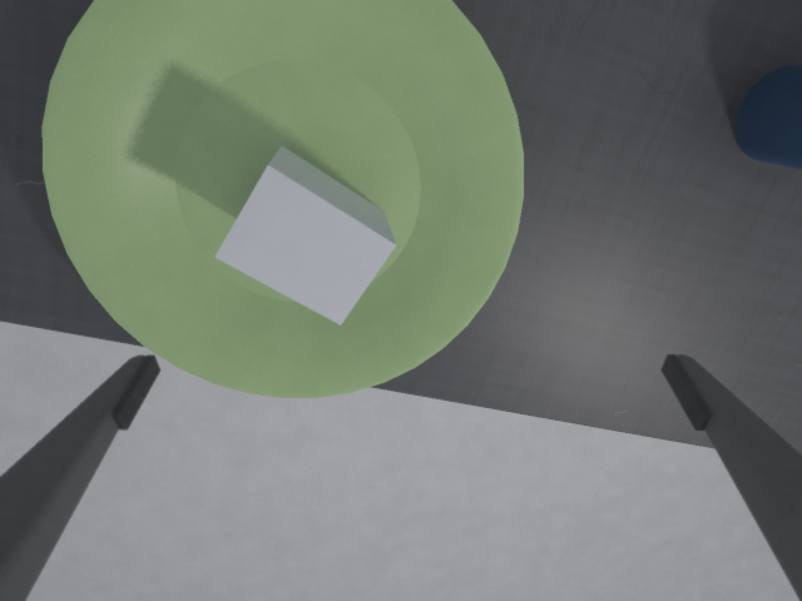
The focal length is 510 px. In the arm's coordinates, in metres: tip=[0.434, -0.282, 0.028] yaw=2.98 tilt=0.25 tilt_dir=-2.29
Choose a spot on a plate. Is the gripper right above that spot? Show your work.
Plate: at (208, 129)
Where the gripper would land: (380, 253)
Offset right in the image ≈ -0.060 m
Offset up in the image ≈ 0.037 m
Image right, in the arm's axes = (cos(yaw), sin(yaw)) = (cos(2.98), sin(2.98)) = (-0.987, 0.161)
Image up, in the arm's axes = (-sin(yaw), cos(yaw)) = (-0.161, -0.987)
Move = offset right * image right + offset up * image up = -0.060 * (-0.987, 0.161) + 0.037 * (-0.161, -0.987) = (0.053, -0.046) m
New position = tip + move = (0.434, -0.282) + (0.053, -0.046) = (0.487, -0.328) m
Distance to move = sqrt(0.053^2 + (-0.046)^2) = 0.070 m
Lined up (within 0.02 m)? 0.070 >= 0.02, so no
